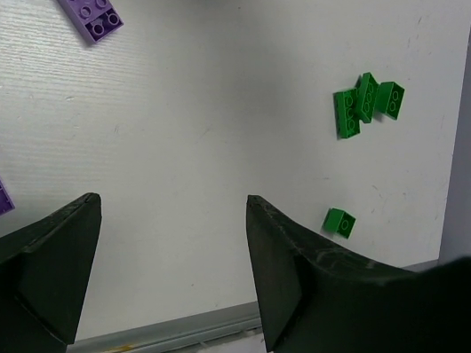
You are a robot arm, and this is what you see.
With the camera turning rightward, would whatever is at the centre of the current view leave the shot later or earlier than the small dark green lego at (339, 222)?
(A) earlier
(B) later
(A)
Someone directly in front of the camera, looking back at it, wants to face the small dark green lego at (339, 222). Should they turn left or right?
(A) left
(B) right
(A)
